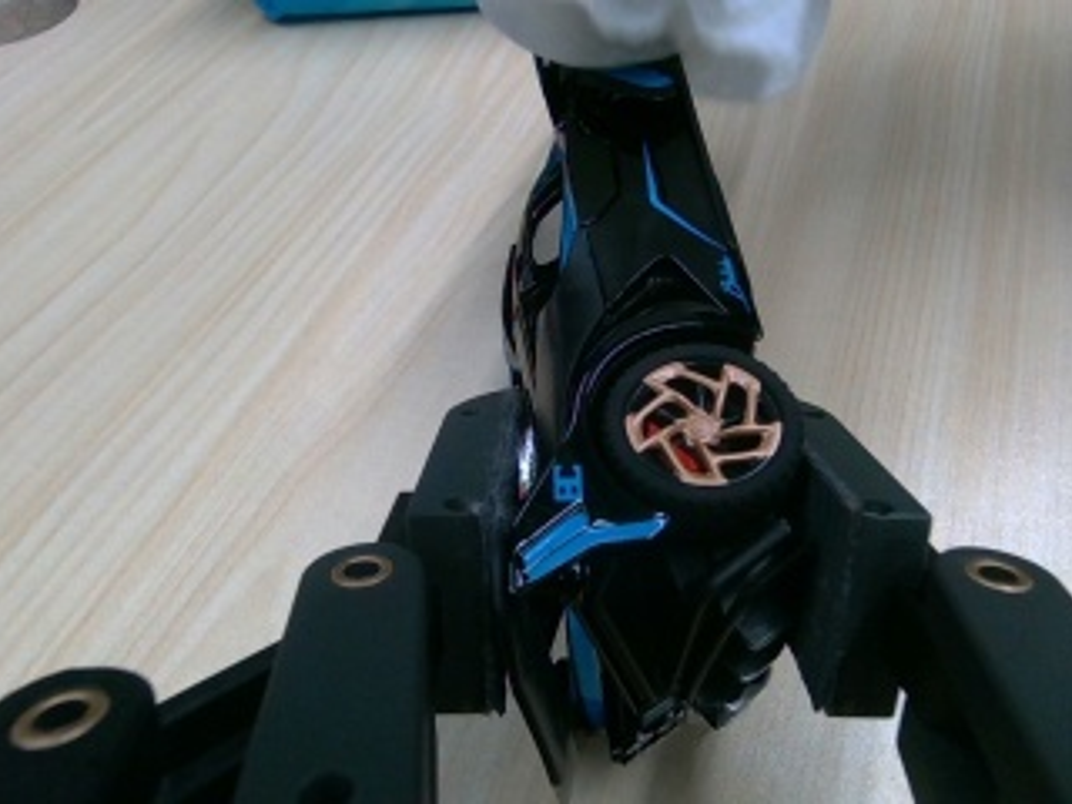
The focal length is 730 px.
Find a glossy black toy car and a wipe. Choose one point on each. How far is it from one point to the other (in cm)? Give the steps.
Glossy black toy car: at (664, 427), depth ≈ 8.2 cm
Wipe: at (745, 41), depth ≈ 11.9 cm
Difference across the image ≈ 6.5 cm
Depth difference = 11.9 - 8.2 = 3.7 cm
Distance = √(difference across the image² + depth difference²) = √(6.5² + 3.7²) = 7.5 cm
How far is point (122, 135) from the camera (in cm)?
24.6
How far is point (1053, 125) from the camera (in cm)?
20.7
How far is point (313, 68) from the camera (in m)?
0.26
